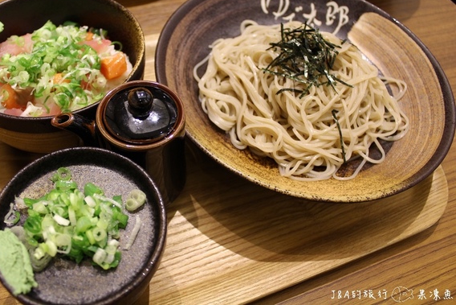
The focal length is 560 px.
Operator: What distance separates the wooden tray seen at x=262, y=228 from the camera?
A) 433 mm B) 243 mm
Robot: A)
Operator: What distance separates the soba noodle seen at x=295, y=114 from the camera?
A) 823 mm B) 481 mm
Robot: B)
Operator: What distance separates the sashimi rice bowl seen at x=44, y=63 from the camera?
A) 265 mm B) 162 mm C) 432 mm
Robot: C)
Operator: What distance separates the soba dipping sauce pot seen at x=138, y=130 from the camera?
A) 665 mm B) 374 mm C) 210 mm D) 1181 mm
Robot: B)
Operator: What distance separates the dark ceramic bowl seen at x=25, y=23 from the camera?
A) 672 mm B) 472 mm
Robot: B)
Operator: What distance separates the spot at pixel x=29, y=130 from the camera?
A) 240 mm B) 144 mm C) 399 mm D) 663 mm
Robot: C)
